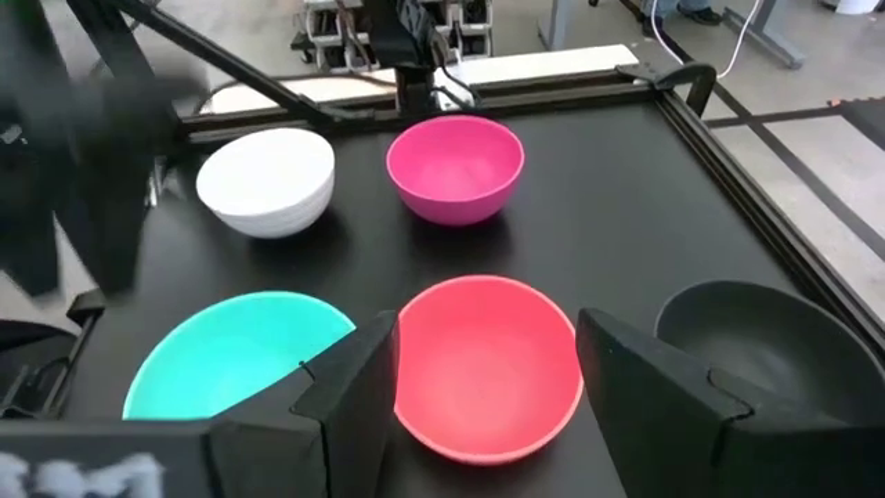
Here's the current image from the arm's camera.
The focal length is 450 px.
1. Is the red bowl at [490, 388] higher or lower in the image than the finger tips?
In the image, the red bowl at [490, 388] appears lower than the finger tips.
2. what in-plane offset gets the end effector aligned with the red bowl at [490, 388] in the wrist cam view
The move is 1.0 in to the right and 7.0 in down.
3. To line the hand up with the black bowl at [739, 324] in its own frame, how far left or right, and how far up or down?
In the end effector's frame, pointing the fingers straight at the black bowl at [739, 324] calls for a shift of 9.1 in to the right and 5.1 in down.
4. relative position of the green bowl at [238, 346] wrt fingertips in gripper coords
6.6 in to the left, 5.2 in down and 7.7 in forward, relative to the hand.
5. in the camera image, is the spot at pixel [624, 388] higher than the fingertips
No.
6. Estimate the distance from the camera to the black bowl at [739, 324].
About 14.4 in from the camera.
